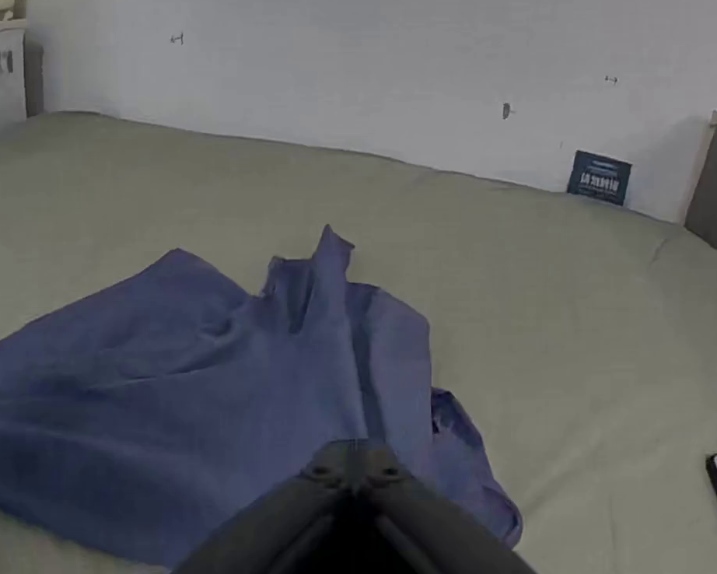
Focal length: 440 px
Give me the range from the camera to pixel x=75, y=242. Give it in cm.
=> 53.4 cm
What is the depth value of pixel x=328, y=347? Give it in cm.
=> 39.2 cm
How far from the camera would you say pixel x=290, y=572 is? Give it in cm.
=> 6.6 cm
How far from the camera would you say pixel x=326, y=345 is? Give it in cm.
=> 39.4 cm
